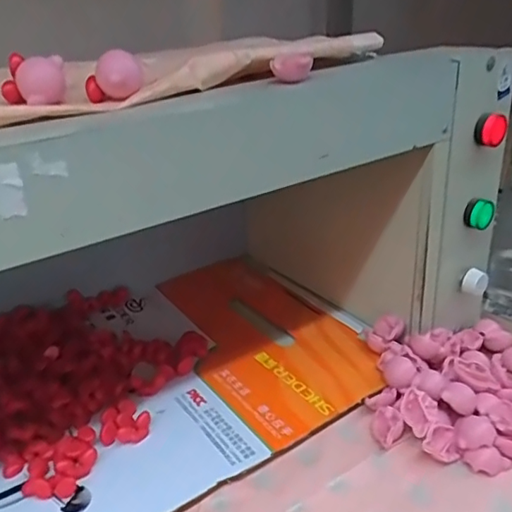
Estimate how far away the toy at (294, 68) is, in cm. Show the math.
Opposite edges: (269, 66), (312, 66)
True size ≈ 2.8 cm
Size in the image = 312 − 269 = 43 px
Focal length ≈ 550 px
Depth = focal length × true size / size in the image = 550 × 2.8 / 43 = 35.8 cm
